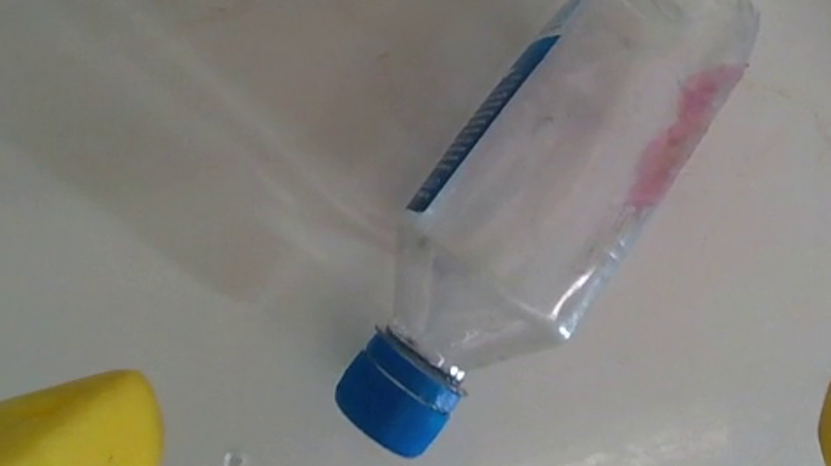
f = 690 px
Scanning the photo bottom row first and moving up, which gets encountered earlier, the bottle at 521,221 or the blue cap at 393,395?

the blue cap

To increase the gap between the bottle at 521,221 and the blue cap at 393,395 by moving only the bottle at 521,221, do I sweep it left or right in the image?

right

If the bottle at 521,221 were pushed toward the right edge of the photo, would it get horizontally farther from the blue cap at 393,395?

yes

